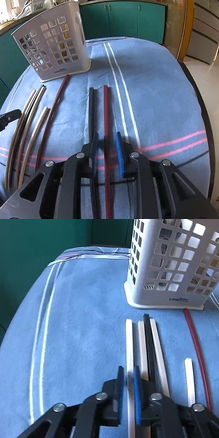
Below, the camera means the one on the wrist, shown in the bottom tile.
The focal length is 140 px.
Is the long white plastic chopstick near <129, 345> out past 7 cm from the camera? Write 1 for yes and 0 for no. 1
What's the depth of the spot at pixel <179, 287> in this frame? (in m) Around 0.163 m.
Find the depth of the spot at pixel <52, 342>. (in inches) Around 6.0 in.
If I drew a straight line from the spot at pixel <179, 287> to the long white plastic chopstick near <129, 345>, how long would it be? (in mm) Around 103 mm.
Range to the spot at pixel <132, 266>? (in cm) Around 16.9 cm.
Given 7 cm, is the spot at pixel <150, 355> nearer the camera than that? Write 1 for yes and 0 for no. 0
